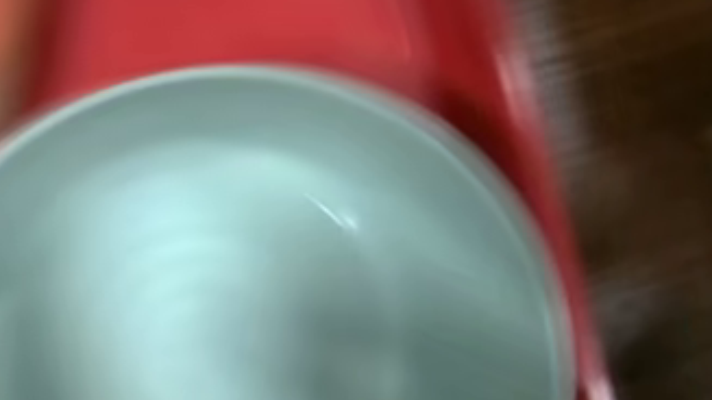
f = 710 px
**Question:** Checking: how far is the spot at (382, 388) from my camera right now? Use inches.
**Answer:** 6.4 inches.

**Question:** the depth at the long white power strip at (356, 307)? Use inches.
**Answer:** No long white power strip in view, so I can't say.

**Question:** Let me know the depth of the pale green bowl at (221, 325). Use inches.
**Answer:** 6.0 inches.

